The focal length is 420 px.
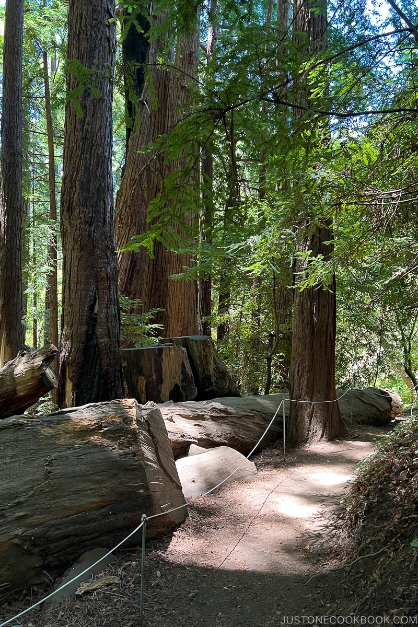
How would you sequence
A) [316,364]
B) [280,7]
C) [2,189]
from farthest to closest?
[280,7], [2,189], [316,364]

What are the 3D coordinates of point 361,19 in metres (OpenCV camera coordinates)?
(1.46, -2.81, 4.00)

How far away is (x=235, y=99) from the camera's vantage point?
3.34 meters

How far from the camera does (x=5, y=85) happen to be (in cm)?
1022

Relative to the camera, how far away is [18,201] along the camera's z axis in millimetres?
10117

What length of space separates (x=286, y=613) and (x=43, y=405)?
984 cm

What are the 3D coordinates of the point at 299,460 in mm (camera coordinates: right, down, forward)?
(1323, 2159, 6156)

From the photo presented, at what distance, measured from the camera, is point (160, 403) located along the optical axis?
6.57 metres

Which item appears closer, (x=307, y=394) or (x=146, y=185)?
(x=307, y=394)

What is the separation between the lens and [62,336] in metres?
5.60

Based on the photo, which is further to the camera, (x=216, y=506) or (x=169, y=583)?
(x=216, y=506)

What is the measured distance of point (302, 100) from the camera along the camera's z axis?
167 inches

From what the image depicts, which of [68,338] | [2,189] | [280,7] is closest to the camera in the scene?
[68,338]

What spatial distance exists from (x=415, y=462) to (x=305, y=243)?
150 inches

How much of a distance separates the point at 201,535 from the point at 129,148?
9545 mm

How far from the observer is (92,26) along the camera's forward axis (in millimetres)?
5566

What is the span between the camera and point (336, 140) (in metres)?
5.11

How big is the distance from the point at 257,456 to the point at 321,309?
8.32 feet

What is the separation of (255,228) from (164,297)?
4894 millimetres

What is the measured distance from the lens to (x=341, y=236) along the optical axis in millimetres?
5547

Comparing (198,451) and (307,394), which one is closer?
(198,451)

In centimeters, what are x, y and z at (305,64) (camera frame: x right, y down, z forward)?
(81, -207, 348)

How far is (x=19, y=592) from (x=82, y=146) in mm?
4974
